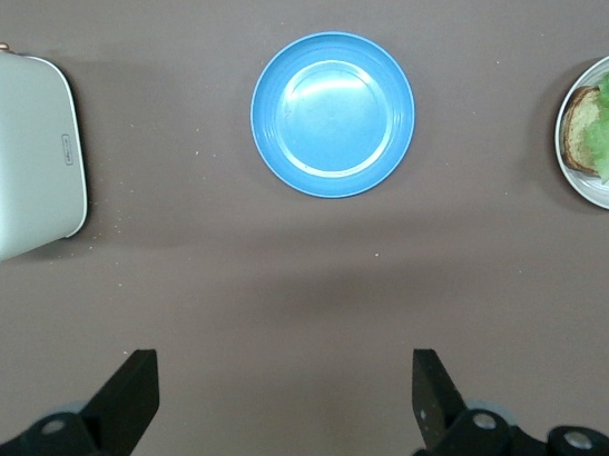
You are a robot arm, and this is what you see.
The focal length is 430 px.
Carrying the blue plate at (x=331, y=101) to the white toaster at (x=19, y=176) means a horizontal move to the left in the frame.
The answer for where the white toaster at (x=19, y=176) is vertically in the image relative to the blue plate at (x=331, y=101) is down.
